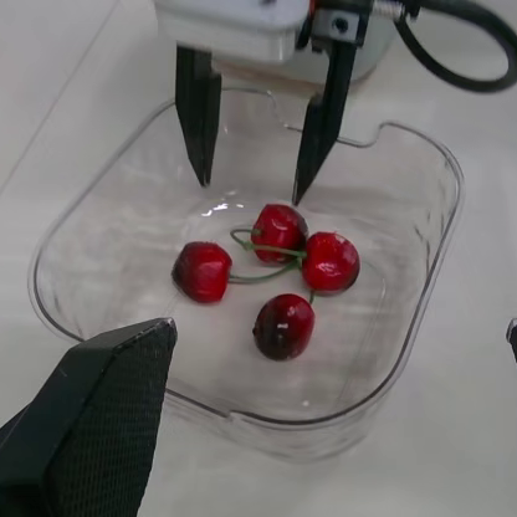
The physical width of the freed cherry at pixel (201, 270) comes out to 1.1in.
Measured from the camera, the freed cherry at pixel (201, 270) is 9.7in away.
